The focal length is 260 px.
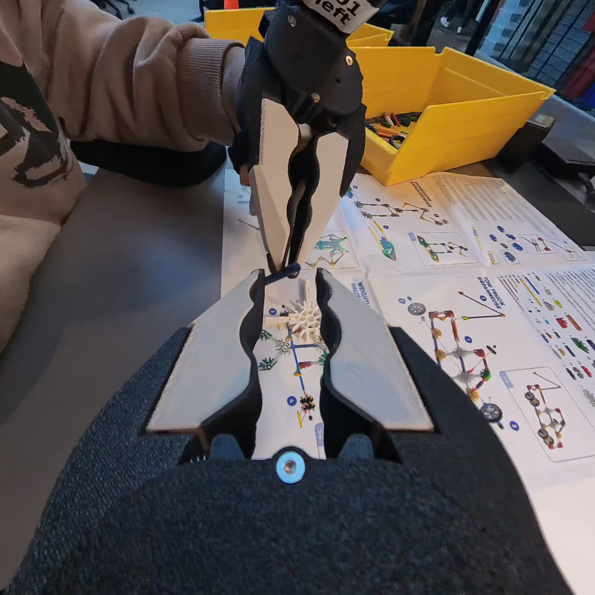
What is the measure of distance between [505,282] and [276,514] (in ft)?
1.103

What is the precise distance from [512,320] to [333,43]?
0.906ft

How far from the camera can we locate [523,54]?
384.8cm

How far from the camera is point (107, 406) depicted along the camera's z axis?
0.066 metres

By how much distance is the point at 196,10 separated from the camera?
133.40 inches

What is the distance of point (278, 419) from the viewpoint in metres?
0.179

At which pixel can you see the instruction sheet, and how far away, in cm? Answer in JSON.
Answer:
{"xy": [453, 291], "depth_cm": 26.9}

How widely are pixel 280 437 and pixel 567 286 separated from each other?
13.55 inches

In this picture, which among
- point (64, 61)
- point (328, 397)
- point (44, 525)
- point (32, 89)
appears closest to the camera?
point (44, 525)

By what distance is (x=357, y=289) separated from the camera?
0.256 meters

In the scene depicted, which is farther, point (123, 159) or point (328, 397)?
point (123, 159)

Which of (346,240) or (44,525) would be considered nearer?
(44,525)

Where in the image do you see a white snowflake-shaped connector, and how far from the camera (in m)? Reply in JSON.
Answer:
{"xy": [305, 316], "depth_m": 0.226}

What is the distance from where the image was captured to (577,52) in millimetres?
3318

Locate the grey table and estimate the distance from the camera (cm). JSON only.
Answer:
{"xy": [134, 257], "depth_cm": 24.5}

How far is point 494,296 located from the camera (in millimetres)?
270

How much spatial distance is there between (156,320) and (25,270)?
104 millimetres

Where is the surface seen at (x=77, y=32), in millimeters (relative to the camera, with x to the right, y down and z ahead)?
(-208, -250, 245)

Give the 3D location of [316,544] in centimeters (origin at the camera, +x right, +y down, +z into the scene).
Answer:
(0.3, 4.0, 4.2)

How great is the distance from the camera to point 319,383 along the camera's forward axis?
0.197 m
